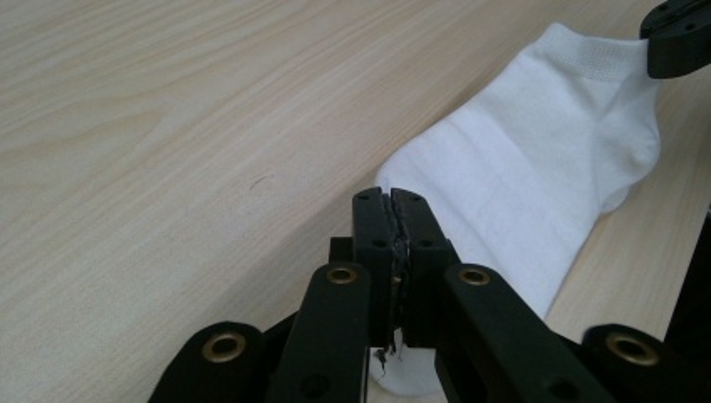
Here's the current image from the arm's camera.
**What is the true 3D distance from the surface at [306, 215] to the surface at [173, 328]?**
My estimate is 0.067 m.

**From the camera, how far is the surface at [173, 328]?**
That's 0.131 m.

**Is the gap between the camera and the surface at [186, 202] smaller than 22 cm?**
yes

